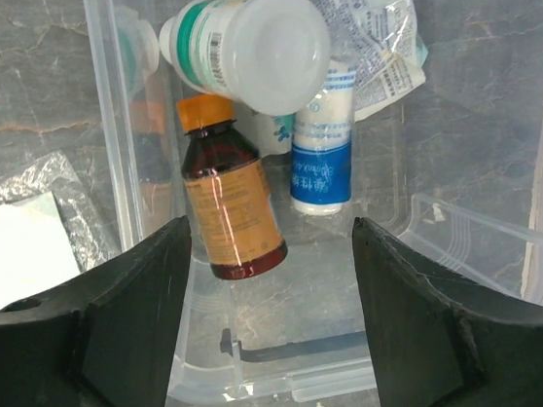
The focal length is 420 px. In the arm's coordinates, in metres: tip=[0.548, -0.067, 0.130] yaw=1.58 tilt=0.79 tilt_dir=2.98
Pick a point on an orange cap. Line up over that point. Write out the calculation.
Orange cap: pixel (205, 112)
Where the gripper would land: (249, 196)
Offset right in the picture ≈ -0.022 m
Offset up in the picture ≈ 0.042 m
Picture right, in the arm's axes = (cos(yaw), sin(yaw)) = (cos(1.58), sin(1.58)) = (-0.009, 1.000)
Picture up, in the arm's axes = (-sin(yaw), cos(yaw)) = (-1.000, -0.009)
Move = offset right × picture right + offset up × picture up = -0.022 × (-0.009, 1.000) + 0.042 × (-1.000, -0.009) = (-0.042, -0.022) m
Target = tip + move = (0.548, -0.067) + (-0.042, -0.022) = (0.506, -0.089) m
Length of the move = √((-0.042)² + (-0.022)²) = 0.047 m
Lined up to begin with (within 0.02 m)? 0.047 ≥ 0.02, so no
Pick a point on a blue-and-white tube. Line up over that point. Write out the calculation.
Blue-and-white tube: pixel (323, 153)
Where the gripper would land: (249, 196)
Offset right in the picture ≈ 0.038 m
Offset up in the picture ≈ 0.022 m
Picture right, in the arm's axes = (cos(yaw), sin(yaw)) = (cos(1.58), sin(1.58)) = (-0.009, 1.000)
Picture up, in the arm's axes = (-sin(yaw), cos(yaw)) = (-1.000, -0.009)
Move = offset right × picture right + offset up × picture up = 0.038 × (-0.009, 1.000) + 0.022 × (-1.000, -0.009) = (-0.022, 0.038) m
Target = tip + move = (0.548, -0.067) + (-0.022, 0.038) = (0.526, -0.029) m
Length of the move = √((-0.022)² + 0.038²) = 0.044 m
Lined up to begin with (within 0.02 m)? 0.044 ≥ 0.02, so no
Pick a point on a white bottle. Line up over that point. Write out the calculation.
White bottle: pixel (254, 49)
Where the gripper would land: (249, 196)
Offset right in the picture ≈ -0.003 m
Offset up in the picture ≈ 0.065 m
Picture right, in the arm's axes = (cos(yaw), sin(yaw)) = (cos(1.58), sin(1.58)) = (-0.009, 1.000)
Picture up, in the arm's axes = (-sin(yaw), cos(yaw)) = (-1.000, -0.009)
Move = offset right × picture right + offset up × picture up = -0.003 × (-0.009, 1.000) + 0.065 × (-1.000, -0.009) = (-0.065, -0.004) m
Target = tip + move = (0.548, -0.067) + (-0.065, -0.004) = (0.483, -0.071) m
Length of the move = √((-0.065)² + (-0.004)²) = 0.065 m
Lined up to begin with (within 0.02 m)? 0.065 ≥ 0.02, so no
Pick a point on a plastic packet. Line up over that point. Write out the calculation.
Plastic packet: pixel (365, 3)
Where the gripper would land: (249, 196)
Offset right in the picture ≈ 0.067 m
Offset up in the picture ≈ 0.104 m
Picture right, in the arm's axes = (cos(yaw), sin(yaw)) = (cos(1.58), sin(1.58)) = (-0.009, 1.000)
Picture up, in the arm's axes = (-sin(yaw), cos(yaw)) = (-1.000, -0.009)
Move = offset right × picture right + offset up × picture up = 0.067 × (-0.009, 1.000) + 0.104 × (-1.000, -0.009) = (-0.105, 0.066) m
Target = tip + move = (0.548, -0.067) + (-0.105, 0.066) = (0.443, -0.001) m
Length of the move = √((-0.105)² + 0.066²) = 0.124 m
Lined up to begin with (within 0.02 m)? 0.124 ≥ 0.02, so no
